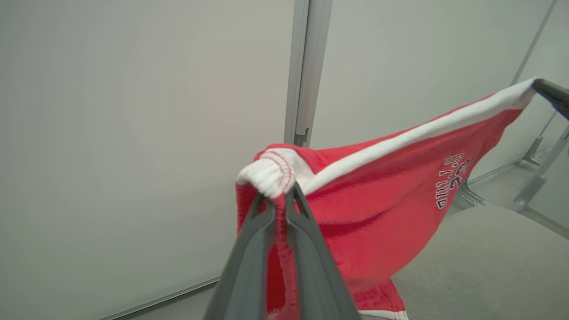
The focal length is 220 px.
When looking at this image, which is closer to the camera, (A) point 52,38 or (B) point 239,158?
(A) point 52,38

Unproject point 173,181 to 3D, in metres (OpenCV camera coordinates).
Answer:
(-0.200, 0.046, 0.392)

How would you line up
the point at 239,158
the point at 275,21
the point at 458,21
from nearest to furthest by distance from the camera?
1. the point at 275,21
2. the point at 239,158
3. the point at 458,21

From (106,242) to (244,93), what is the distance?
37.0cm

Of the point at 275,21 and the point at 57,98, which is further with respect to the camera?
the point at 275,21

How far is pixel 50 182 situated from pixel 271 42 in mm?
394

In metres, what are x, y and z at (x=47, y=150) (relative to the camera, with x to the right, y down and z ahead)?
(-0.321, -0.008, 0.281)

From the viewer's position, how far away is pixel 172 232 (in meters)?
0.444

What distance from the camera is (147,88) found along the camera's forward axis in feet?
1.003

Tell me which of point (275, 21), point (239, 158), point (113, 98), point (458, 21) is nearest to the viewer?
point (113, 98)

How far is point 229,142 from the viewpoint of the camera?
409 mm

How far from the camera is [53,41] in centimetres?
23.4

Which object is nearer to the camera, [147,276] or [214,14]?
[214,14]

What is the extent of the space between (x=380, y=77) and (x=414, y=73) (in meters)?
0.118

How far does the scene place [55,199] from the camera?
1.030 ft

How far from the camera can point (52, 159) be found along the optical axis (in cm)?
28.9

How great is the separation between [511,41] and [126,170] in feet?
3.809

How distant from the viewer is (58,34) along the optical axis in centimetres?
23.4

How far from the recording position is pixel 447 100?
677 millimetres

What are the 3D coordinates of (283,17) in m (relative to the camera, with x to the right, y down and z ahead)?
(0.000, -0.222, 0.346)

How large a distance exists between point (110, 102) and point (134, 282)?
394 millimetres

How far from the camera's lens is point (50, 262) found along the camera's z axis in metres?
0.354

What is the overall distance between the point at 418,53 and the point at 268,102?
0.402 metres
